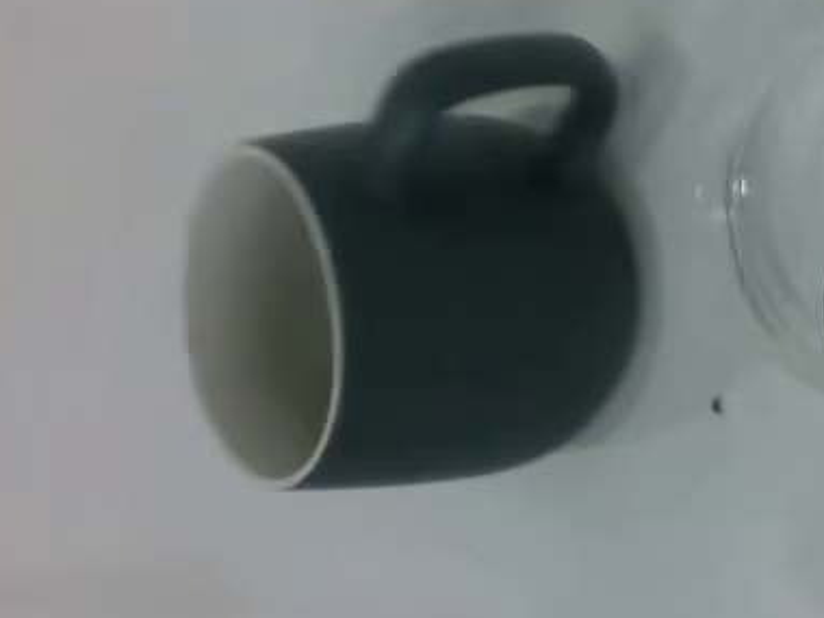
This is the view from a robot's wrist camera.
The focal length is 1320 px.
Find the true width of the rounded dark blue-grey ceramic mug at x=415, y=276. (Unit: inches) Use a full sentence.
A gripper closing on the rounded dark blue-grey ceramic mug at x=415, y=276 needs an opening of about 4.4 inches.
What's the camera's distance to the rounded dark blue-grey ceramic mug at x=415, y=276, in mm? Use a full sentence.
The rounded dark blue-grey ceramic mug at x=415, y=276 appears at a camera distance of 289 millimeters.
